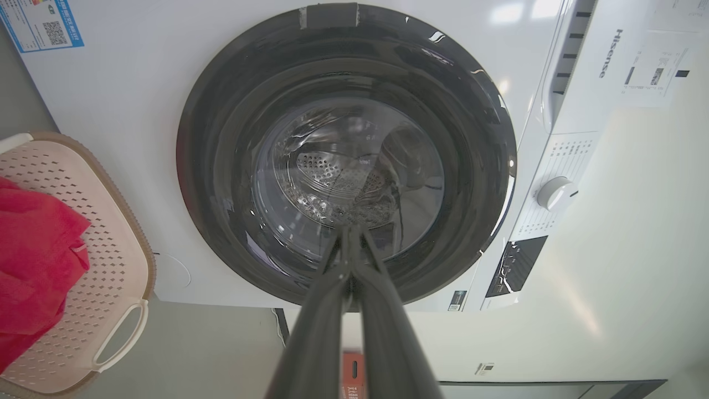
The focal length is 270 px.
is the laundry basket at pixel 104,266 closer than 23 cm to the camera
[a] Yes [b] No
b
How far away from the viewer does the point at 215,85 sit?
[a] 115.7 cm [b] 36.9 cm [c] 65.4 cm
b
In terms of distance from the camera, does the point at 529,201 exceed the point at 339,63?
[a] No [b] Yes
b
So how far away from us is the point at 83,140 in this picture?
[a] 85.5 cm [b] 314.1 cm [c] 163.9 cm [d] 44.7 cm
d
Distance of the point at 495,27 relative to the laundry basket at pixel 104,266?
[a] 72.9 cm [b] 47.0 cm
a
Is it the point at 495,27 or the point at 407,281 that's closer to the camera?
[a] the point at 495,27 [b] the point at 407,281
a
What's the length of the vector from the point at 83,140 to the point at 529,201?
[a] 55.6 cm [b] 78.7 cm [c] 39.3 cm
b
